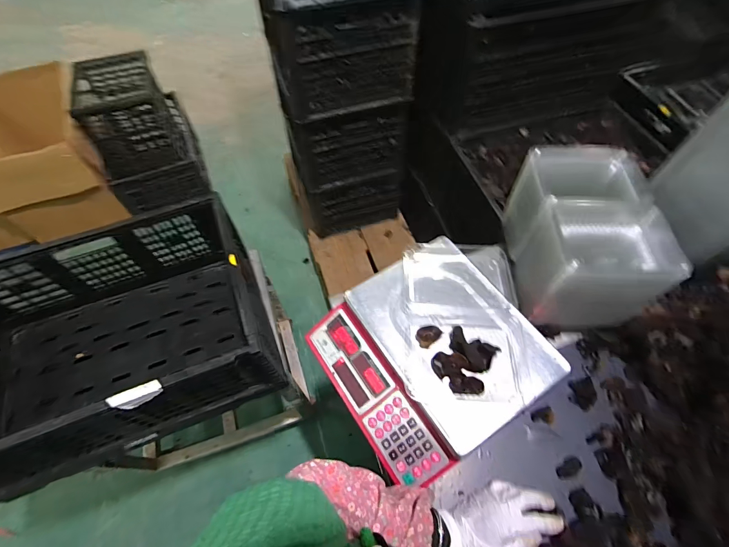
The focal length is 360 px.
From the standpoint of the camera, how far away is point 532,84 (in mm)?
990

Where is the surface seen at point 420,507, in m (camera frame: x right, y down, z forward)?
(0.070, 0.294, 0.459)

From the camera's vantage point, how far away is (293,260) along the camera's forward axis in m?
1.677

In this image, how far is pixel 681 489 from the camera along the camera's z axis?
20.36 inches

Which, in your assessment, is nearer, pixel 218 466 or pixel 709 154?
pixel 709 154

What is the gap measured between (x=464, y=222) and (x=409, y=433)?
0.687m

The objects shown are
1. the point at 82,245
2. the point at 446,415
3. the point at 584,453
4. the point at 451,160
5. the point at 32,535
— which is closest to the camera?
the point at 446,415

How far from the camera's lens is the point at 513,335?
55.1 centimetres

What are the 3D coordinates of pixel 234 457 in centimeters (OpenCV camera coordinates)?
(-45.0, 63.8, 126.4)

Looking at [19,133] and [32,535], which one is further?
[19,133]

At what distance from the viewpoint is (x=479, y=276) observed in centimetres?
60.5

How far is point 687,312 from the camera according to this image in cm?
58.2

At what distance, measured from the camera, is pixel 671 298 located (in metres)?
0.599

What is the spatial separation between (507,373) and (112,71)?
1.889 meters

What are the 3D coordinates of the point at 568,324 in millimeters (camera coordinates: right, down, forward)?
(357, 90, 640)

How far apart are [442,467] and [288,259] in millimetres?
1301

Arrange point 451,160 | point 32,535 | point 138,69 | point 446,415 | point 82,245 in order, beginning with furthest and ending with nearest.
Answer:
point 138,69
point 32,535
point 451,160
point 82,245
point 446,415

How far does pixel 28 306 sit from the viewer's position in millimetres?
828

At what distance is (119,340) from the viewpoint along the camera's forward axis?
0.887 metres

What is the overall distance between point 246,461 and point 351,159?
3.634 ft

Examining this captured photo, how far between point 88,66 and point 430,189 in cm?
148.4

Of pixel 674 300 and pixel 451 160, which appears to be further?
pixel 451 160

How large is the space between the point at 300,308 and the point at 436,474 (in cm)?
113.0
